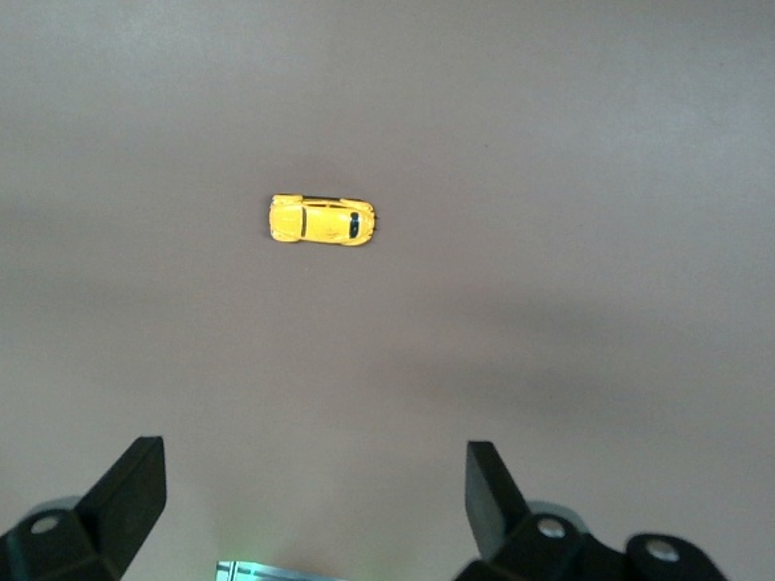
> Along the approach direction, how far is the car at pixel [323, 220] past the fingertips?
343 mm in the pointing direction.
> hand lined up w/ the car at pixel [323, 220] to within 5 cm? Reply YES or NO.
NO
